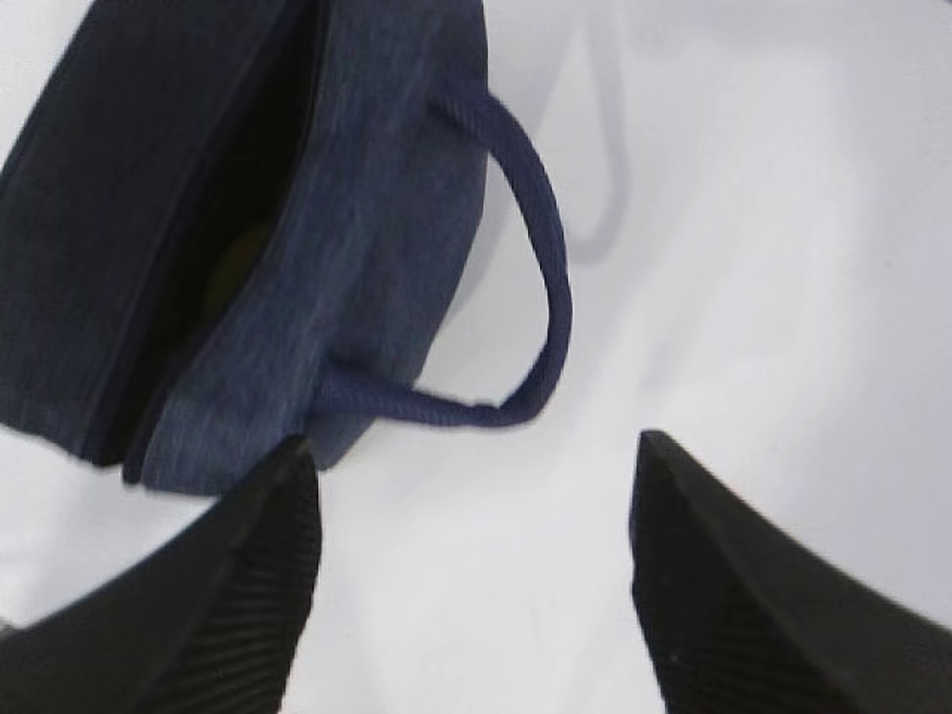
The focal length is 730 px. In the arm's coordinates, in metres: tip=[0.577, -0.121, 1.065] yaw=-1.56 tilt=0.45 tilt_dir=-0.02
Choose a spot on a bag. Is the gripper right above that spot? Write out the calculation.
Bag: at (243, 182)
Where the gripper would land: (460, 411)
Gap right in the picture ≈ -0.077 m
Gap up in the picture ≈ 0.082 m
Picture right, in the arm's axes = (cos(yaw), sin(yaw)) = (cos(-1.56), sin(-1.56)) = (0.011, -1.000)
Picture up, in the arm's axes = (-sin(yaw), cos(yaw)) = (1.000, 0.011)
Move = gap right * picture right + gap up * picture up = -0.077 * (0.011, -1.000) + 0.082 * (1.000, 0.011) = (0.081, 0.078) m
Target = tip + move = (0.577, -0.121) + (0.081, 0.078) = (0.658, -0.043) m
Distance to move = sqrt(0.081^2 + 0.078^2) = 0.112 m
Lined up (within 0.02 m)? 0.112 >= 0.02, so no
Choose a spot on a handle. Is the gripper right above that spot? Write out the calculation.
Handle: at (464, 100)
Where the gripper would land: (460, 411)
Gap right in the picture ≈ 0.001 m
Gap up in the picture ≈ 0.104 m
Picture right, in the arm's axes = (cos(yaw), sin(yaw)) = (cos(-1.56), sin(-1.56)) = (0.011, -1.000)
Picture up, in the arm's axes = (-sin(yaw), cos(yaw)) = (1.000, 0.011)
Move = gap right * picture right + gap up * picture up = 0.001 * (0.011, -1.000) + 0.104 * (1.000, 0.011) = (0.104, 0.000) m
Target = tip + move = (0.577, -0.121) + (0.104, 0.000) = (0.681, -0.121) m
Distance to move = sqrt(0.104^2 + 0.000^2) = 0.104 m
Lined up (within 0.02 m)? 0.104 >= 0.02, so no
